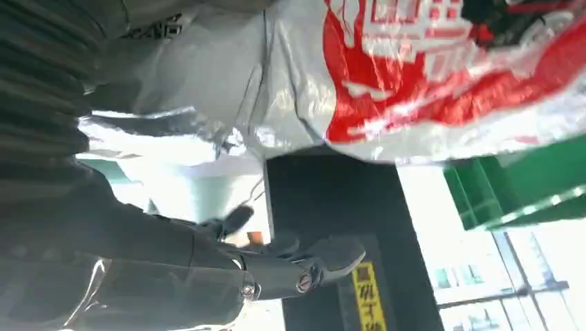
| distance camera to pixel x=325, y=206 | 31.2 centimetres |
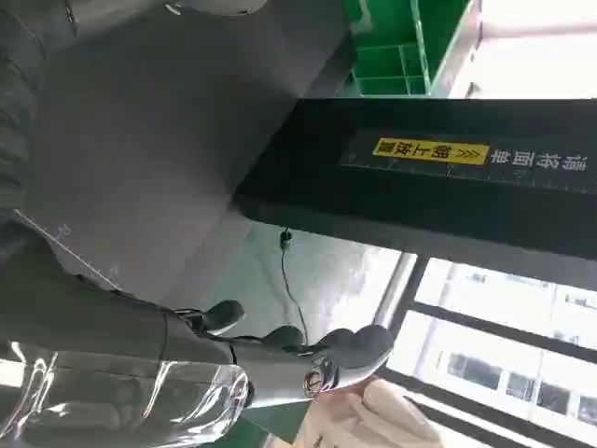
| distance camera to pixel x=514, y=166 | 29.2 centimetres |
